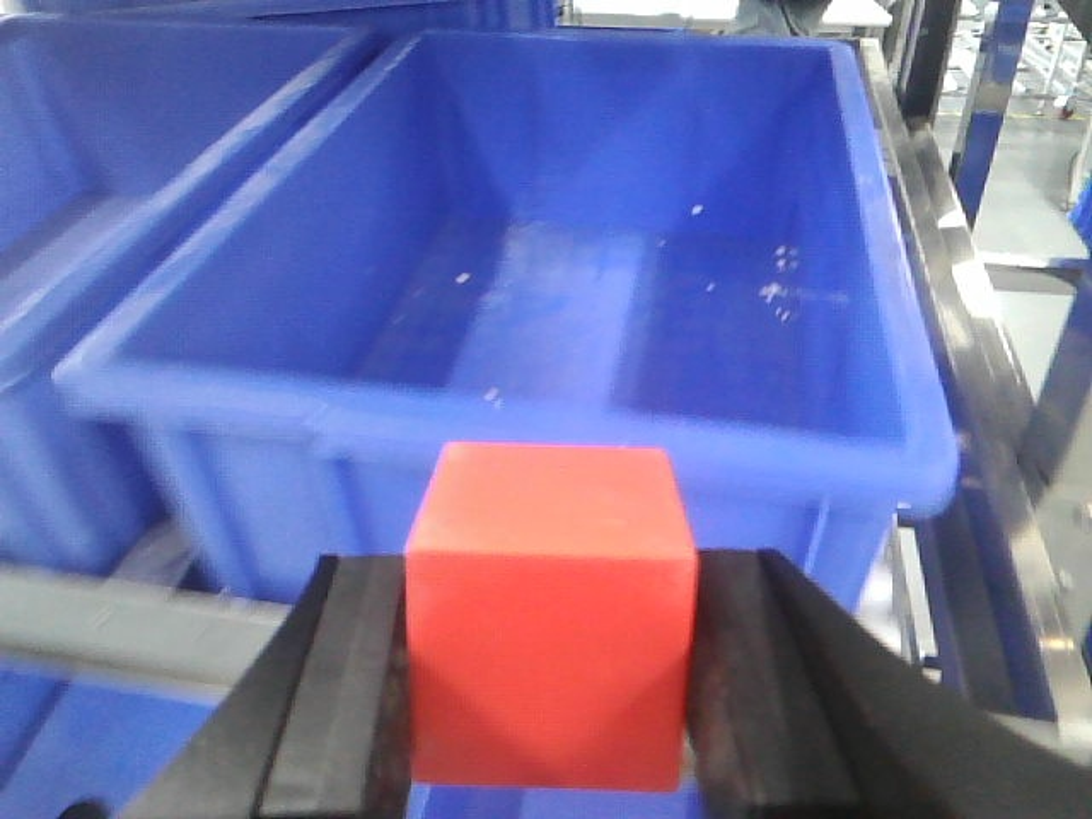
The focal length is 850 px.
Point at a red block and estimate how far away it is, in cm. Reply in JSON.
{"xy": [550, 616], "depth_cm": 10.0}
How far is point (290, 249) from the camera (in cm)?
47.7
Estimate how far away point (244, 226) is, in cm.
43.2
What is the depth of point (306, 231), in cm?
49.3
